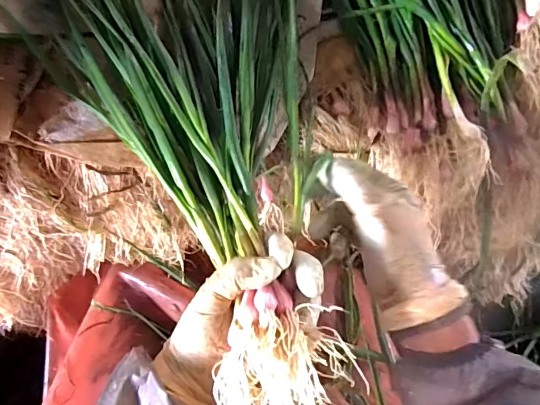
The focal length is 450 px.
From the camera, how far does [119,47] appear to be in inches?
14.26

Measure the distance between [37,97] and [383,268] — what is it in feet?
1.046

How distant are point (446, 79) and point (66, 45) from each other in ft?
1.122

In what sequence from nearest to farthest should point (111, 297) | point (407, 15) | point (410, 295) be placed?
1. point (410, 295)
2. point (407, 15)
3. point (111, 297)

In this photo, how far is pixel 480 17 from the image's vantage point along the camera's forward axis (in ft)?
1.468

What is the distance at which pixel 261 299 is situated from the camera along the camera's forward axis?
28.3 cm

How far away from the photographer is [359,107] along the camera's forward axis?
0.450 m

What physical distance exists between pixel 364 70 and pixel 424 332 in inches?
10.02

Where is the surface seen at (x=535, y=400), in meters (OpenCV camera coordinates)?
(0.157, 0.119, 0.283)

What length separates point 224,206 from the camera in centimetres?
33.2

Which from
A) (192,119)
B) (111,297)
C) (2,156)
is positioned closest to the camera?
(192,119)

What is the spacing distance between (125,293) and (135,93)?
0.237 meters

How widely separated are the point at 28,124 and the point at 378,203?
0.299m

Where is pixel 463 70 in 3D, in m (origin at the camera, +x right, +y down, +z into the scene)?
(0.177, -0.122, 0.437)

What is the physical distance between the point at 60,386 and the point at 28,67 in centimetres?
29.7

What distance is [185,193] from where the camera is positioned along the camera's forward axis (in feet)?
1.084

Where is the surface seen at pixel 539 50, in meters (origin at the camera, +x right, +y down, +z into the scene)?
(0.252, -0.143, 0.453)

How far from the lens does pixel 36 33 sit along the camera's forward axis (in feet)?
1.228

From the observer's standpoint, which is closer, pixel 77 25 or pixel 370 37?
pixel 77 25

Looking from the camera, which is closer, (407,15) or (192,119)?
(192,119)

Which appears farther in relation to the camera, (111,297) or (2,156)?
(111,297)

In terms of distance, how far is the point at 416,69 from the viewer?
0.437m

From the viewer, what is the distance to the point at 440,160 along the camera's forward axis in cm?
43.4
